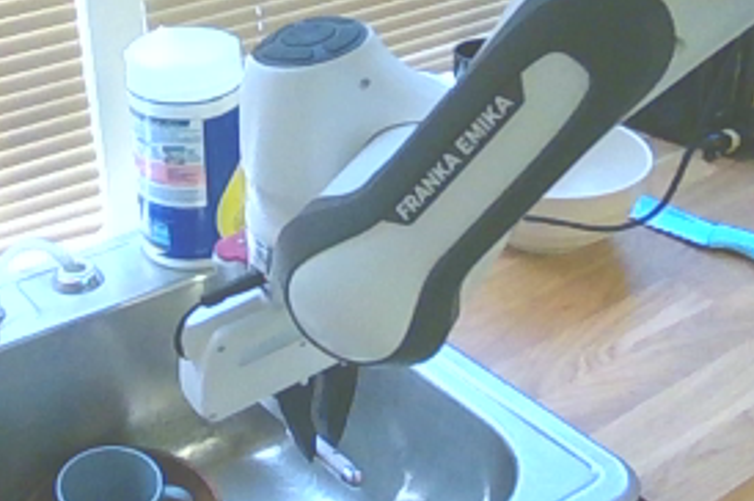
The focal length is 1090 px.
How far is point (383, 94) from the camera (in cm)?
61.4
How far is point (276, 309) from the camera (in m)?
0.70
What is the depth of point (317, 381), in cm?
76.7
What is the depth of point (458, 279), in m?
0.52
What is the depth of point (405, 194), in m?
0.51
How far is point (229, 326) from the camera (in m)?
0.69
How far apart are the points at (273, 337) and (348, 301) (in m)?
0.19
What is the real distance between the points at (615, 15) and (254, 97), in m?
0.24
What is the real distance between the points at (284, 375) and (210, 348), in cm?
7.3
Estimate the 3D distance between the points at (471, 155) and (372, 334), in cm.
11.3
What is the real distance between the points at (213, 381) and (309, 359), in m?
0.08
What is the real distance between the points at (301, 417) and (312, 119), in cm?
26.3
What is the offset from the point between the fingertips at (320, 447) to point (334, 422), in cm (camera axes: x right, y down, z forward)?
0.8, -2.5, -2.3
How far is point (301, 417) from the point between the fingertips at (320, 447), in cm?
5.9
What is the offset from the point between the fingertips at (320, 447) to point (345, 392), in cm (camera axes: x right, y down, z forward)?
1.5, -5.0, -3.3
